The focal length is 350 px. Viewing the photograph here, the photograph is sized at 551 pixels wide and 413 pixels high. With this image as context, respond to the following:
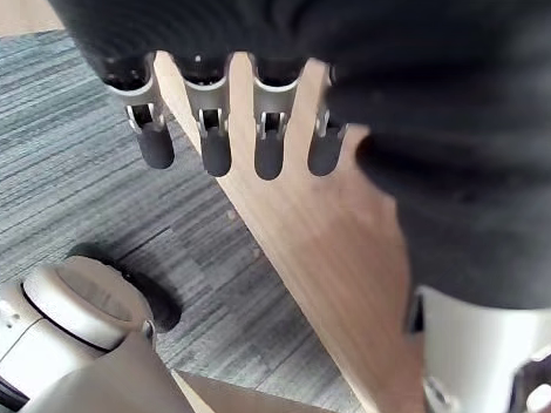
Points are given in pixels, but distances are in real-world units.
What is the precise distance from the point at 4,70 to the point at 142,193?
257 mm

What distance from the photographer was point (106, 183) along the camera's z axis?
1.799 ft

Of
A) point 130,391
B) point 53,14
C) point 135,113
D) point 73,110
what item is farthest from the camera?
point 73,110

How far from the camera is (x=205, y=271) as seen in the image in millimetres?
591

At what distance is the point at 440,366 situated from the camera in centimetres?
6.2

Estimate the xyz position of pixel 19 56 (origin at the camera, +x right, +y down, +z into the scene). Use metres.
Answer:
(-0.381, -0.221, 0.530)

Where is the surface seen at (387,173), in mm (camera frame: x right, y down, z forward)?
(18, -5, 58)

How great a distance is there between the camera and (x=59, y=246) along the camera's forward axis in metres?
0.501

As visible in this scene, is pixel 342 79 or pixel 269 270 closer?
pixel 342 79

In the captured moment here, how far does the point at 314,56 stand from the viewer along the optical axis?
0.061m

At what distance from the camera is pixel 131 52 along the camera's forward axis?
8.0 centimetres

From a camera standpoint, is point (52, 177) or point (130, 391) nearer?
point (130, 391)

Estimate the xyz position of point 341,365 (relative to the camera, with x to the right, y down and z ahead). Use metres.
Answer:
(0.127, 0.305, 0.666)

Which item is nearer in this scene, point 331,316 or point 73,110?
point 73,110

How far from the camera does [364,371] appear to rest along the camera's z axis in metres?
0.660

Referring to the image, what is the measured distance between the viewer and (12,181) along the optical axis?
49.3cm

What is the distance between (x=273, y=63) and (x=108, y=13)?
5.6 cm

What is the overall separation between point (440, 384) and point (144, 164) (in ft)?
1.912

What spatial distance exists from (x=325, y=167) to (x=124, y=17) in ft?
0.331

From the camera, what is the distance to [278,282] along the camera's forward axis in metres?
0.649

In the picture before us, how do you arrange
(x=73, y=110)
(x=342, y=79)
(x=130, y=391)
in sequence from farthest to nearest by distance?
(x=73, y=110)
(x=130, y=391)
(x=342, y=79)

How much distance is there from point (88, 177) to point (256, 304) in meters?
0.345

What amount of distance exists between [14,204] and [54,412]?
412mm
